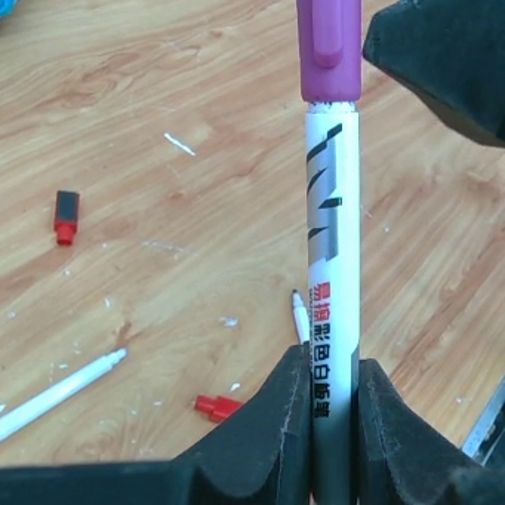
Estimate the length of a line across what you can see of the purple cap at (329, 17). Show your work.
Physical size ≈ 1.0 cm
Opposite edges: (298, 17), (360, 17)
Size in pixels = 360 − 298 = 62 px
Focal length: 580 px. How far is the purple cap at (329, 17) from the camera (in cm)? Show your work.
Distance from the camera = focal length × physical size / size in pixels = 580 × 1.0 / 62 = 9.4 cm
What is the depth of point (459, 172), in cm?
54.6
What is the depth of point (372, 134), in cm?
51.8
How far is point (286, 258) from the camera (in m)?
0.412
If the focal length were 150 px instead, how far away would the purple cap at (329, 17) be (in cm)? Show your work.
Distance from the camera = focal length × physical size / size in pixels = 150 × 1.0 / 62 = 2.4 cm
